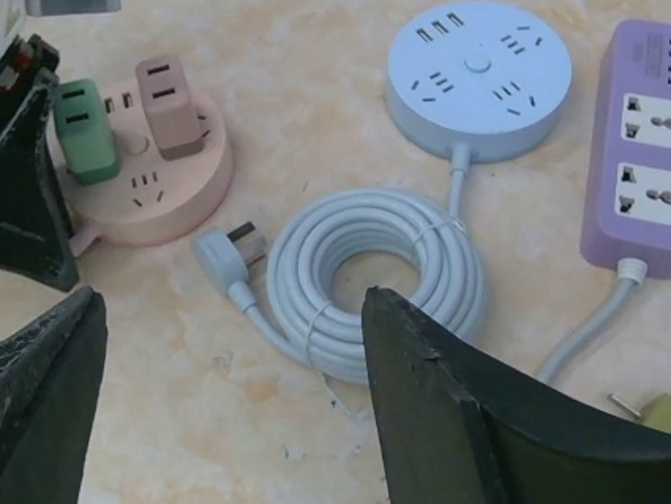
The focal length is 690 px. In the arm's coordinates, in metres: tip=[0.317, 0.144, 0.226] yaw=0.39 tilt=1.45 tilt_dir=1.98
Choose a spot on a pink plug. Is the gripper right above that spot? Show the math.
Pink plug: pixel (160, 76)
Where the gripper would land: (285, 495)
Gap right in the picture ≈ -0.061 m
Gap up in the picture ≈ 0.202 m
Picture right, in the arm's axes = (cos(yaw), sin(yaw)) = (cos(0.39), sin(0.39)) = (0.925, 0.380)
Picture up, in the arm's axes = (-sin(yaw), cos(yaw)) = (-0.380, 0.925)
Move = gap right × picture right + gap up × picture up = -0.061 × (0.925, 0.380) + 0.202 × (-0.380, 0.925) = (-0.133, 0.164) m
Goal = tip + move = (0.317, 0.144) + (-0.133, 0.164) = (0.184, 0.308) m
Length of the move = √((-0.133)² + 0.164²) = 0.211 m
Lined up (within 0.02 m)? 0.211 ≥ 0.02, so no
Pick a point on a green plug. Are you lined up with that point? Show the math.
Green plug: pixel (81, 116)
Where the gripper would land: (285, 495)
Gap right in the picture ≈ -0.104 m
Gap up in the picture ≈ 0.181 m
Picture right, in the arm's axes = (cos(yaw), sin(yaw)) = (cos(0.39), sin(0.39)) = (0.925, 0.380)
Picture up, in the arm's axes = (-sin(yaw), cos(yaw)) = (-0.380, 0.925)
Move = gap right × picture right + gap up × picture up = -0.104 × (0.925, 0.380) + 0.181 × (-0.380, 0.925) = (-0.165, 0.128) m
Goal = tip + move = (0.317, 0.144) + (-0.165, 0.128) = (0.152, 0.272) m
Length of the move = √((-0.165)² + 0.128²) = 0.209 m
Lined up (within 0.02 m)? 0.209 ≥ 0.02, so no
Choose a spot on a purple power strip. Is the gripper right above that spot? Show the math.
Purple power strip: pixel (643, 184)
Where the gripper would land: (285, 495)
Gap right in the picture ≈ 0.194 m
Gap up in the picture ≈ 0.142 m
Picture right, in the arm's axes = (cos(yaw), sin(yaw)) = (cos(0.39), sin(0.39)) = (0.925, 0.380)
Picture up, in the arm's axes = (-sin(yaw), cos(yaw)) = (-0.380, 0.925)
Move = gap right × picture right + gap up × picture up = 0.194 × (0.925, 0.380) + 0.142 × (-0.380, 0.925) = (0.125, 0.205) m
Goal = tip + move = (0.317, 0.144) + (0.125, 0.205) = (0.442, 0.349) m
Length of the move = √(0.125² + 0.205²) = 0.240 m
Lined up (within 0.02 m)? 0.240 ≥ 0.02, so no
